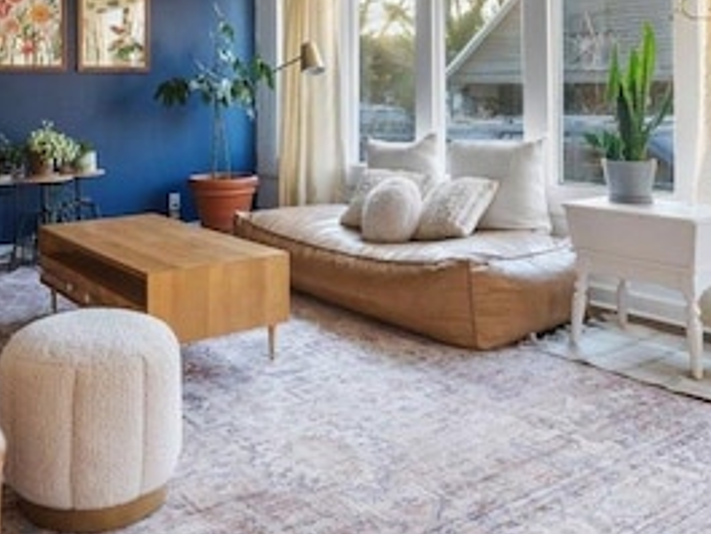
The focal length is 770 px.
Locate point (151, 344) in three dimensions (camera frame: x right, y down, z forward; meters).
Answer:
(-0.54, 0.20, 2.00)

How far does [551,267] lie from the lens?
373cm

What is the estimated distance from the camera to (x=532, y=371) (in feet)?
10.8

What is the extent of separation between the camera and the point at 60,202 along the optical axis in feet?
17.0

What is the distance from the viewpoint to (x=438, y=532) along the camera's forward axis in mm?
2088

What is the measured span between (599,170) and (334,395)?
7.06ft

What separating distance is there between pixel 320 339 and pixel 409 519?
4.94 ft

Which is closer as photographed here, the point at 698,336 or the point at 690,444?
the point at 690,444

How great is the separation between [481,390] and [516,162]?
1.60 m

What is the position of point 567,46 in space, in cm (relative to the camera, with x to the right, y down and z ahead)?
(112, -121, 437)

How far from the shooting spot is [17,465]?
6.25 feet

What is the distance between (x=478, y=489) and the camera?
232cm

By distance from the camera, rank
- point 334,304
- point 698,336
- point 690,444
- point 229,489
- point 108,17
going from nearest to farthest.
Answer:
1. point 229,489
2. point 690,444
3. point 698,336
4. point 334,304
5. point 108,17

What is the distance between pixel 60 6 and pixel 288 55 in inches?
69.5

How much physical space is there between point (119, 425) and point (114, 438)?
0.04 m

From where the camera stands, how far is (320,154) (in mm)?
5676

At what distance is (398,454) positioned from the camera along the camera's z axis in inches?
98.4

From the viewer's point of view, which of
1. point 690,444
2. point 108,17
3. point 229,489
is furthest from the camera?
point 108,17

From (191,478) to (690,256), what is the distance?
6.69ft

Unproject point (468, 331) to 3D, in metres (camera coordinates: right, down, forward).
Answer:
(0.44, 0.25, 3.47)

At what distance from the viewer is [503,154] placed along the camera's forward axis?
4.31 meters

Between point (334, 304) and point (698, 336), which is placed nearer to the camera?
point (698, 336)
